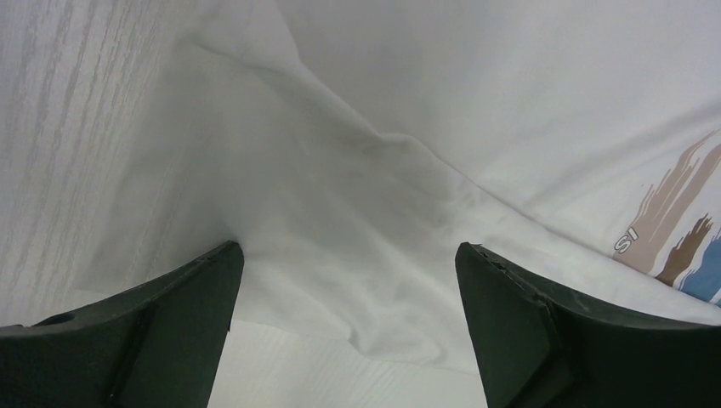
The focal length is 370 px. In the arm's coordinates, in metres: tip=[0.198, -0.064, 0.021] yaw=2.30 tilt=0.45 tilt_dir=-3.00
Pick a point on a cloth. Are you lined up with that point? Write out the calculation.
Cloth: at (369, 132)
Spot straight below the gripper: (346, 235)
Offset right in the image ≈ 0.009 m
Offset up in the image ≈ 0.045 m
Image right, in the arm's axes = (cos(yaw), sin(yaw)) = (cos(2.30), sin(2.30)) = (-0.666, 0.746)
Image up, in the arm's axes = (-sin(yaw), cos(yaw)) = (-0.746, -0.666)
Move = offset right × image right + offset up × image up = 0.009 × (-0.666, 0.746) + 0.045 × (-0.746, -0.666) = (-0.040, -0.023) m
New position = tip + move = (0.198, -0.064) + (-0.040, -0.023) = (0.158, -0.087) m
Length of the move = √((-0.040)² + (-0.023)²) = 0.046 m
Lined up (within 0.02 m)? 0.046 ≥ 0.02, so no
